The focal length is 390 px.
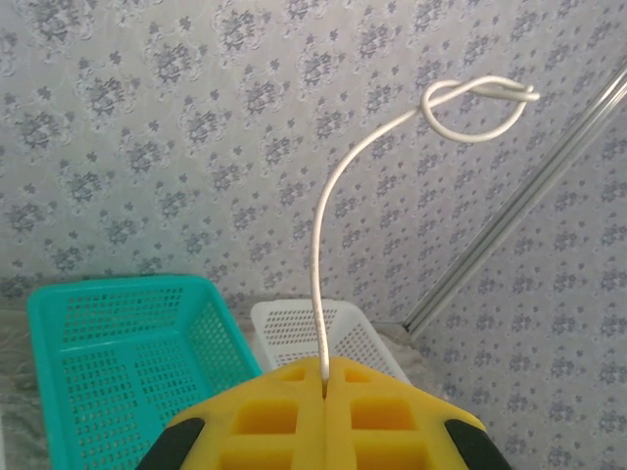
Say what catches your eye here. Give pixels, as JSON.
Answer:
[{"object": "pale wire", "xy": [314, 244]}]

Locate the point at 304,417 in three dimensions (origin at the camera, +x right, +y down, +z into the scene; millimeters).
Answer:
(-2, 31, 65)

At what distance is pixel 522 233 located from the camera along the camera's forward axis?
88.1cm

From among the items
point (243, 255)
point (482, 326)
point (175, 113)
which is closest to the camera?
point (175, 113)

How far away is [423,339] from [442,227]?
1.187 ft

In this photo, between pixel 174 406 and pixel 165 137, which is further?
pixel 174 406

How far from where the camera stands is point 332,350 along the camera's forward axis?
0.815 metres

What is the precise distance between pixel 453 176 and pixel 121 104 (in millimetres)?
592

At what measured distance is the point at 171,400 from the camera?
1.864 feet

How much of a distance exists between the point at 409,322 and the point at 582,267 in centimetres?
44.6

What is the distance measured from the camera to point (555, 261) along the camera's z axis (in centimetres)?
81.4

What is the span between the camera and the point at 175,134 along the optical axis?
0.506m

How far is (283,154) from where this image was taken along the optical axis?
587 mm

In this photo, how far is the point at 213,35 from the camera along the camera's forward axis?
44.8 cm

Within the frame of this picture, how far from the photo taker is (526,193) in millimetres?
869

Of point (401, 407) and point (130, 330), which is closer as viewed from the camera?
point (401, 407)

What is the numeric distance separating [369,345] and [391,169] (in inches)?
13.59

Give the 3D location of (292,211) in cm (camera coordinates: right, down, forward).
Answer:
(-4.5, -4.1, 66.7)
